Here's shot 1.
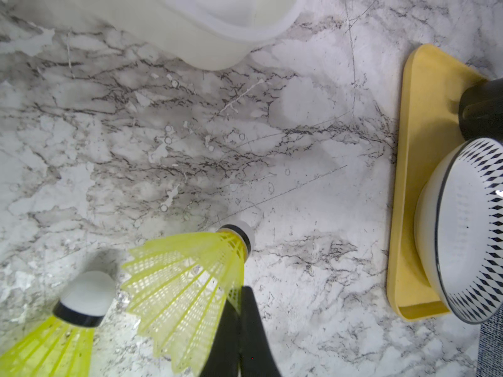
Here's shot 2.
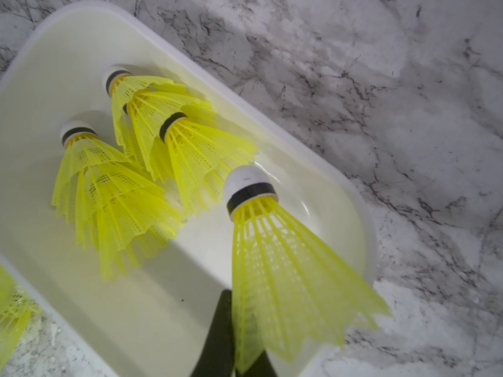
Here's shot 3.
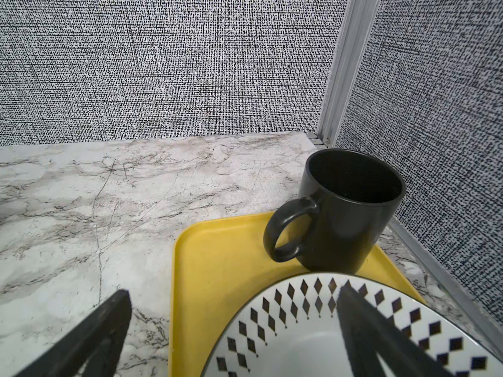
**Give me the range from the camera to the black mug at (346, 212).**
Around 6.9 inches.

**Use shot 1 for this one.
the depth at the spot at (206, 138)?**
Maybe 6.6 inches.

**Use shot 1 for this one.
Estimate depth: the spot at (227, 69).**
6.8 inches from the camera.

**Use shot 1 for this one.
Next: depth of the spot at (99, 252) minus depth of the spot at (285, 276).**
Close to -2.5 inches.

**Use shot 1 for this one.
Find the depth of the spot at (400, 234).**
That's 9.7 inches.

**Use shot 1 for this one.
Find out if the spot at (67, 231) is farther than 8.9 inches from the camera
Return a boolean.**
false

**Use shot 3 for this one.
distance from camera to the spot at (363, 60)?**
Roughly 16.2 inches.

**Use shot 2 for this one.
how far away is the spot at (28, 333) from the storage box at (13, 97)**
Roughly 7.9 inches in a straight line.

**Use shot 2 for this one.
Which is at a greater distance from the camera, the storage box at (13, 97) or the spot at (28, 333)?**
The spot at (28, 333) is the more distant one.

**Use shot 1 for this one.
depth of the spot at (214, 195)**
It's 6.7 inches away.

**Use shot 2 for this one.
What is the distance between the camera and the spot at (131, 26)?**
It's 4.6 inches away.

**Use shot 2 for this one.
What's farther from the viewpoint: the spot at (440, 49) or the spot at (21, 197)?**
The spot at (440, 49) is further away.

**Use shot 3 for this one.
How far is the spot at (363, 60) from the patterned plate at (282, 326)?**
Estimated: 17.5 inches.

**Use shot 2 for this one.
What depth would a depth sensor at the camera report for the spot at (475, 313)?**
Depth: 6.9 inches.

